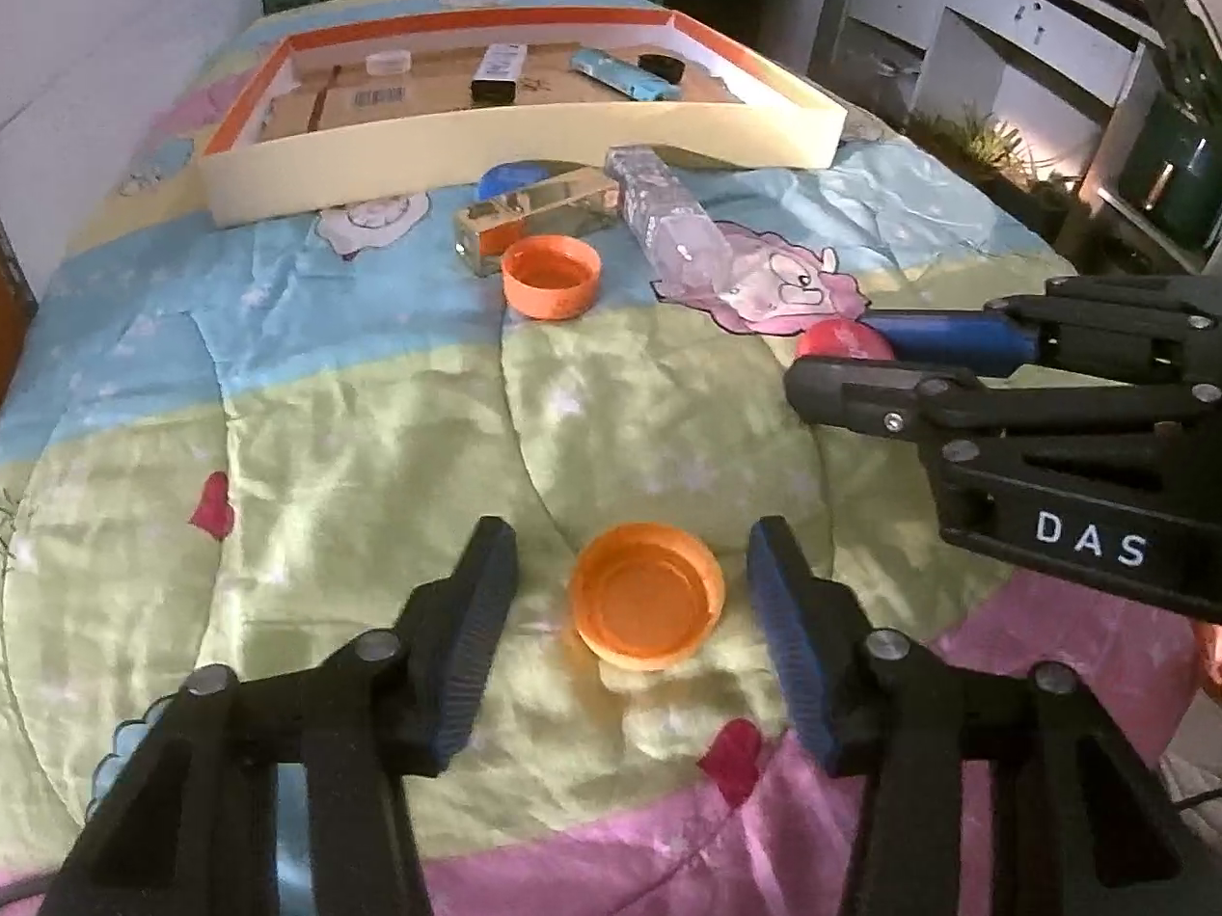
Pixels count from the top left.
### the orange cap broader than 2 centimetres
yep

### Pick the nearer of the cartoon-print quilt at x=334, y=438 and the orange cap.
the orange cap

